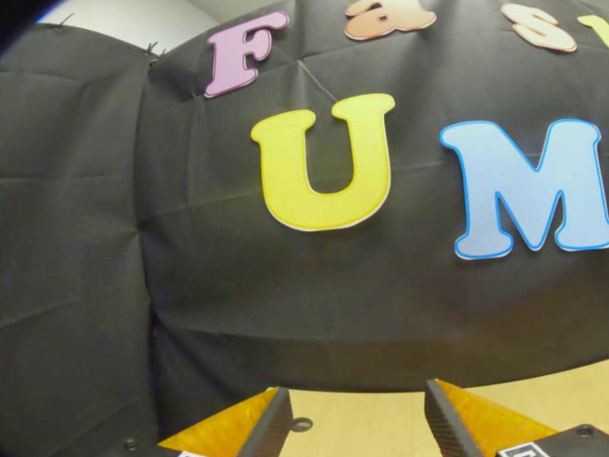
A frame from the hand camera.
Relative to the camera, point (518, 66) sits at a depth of 0.47m.
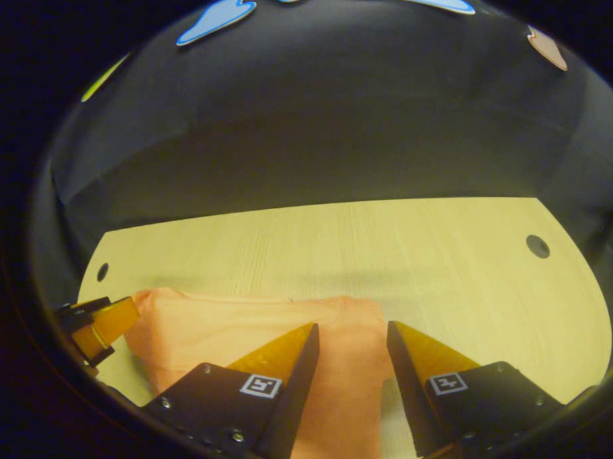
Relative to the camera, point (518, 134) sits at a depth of 0.16m.
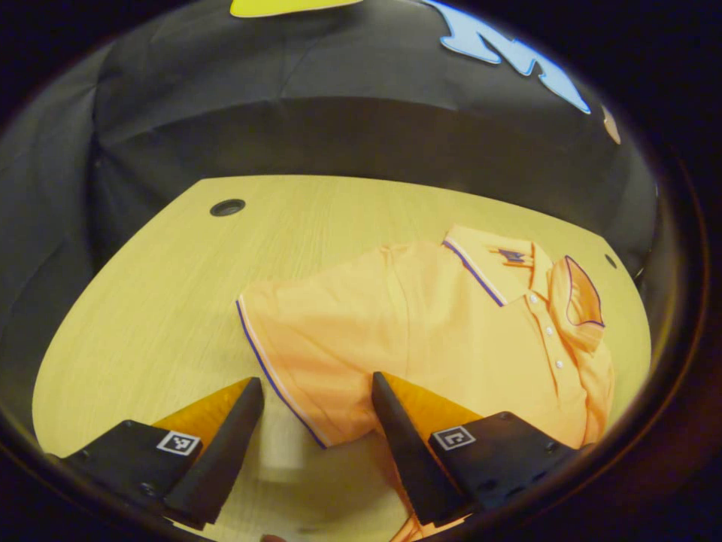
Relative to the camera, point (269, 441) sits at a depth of 0.11m.
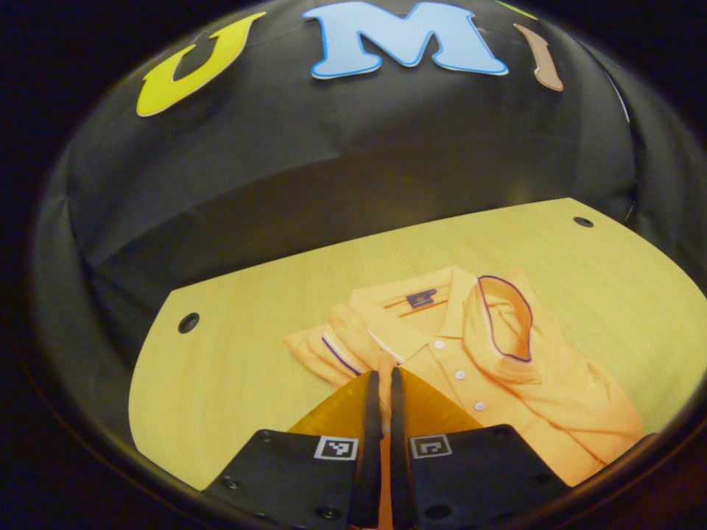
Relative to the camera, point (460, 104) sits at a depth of 0.32m.
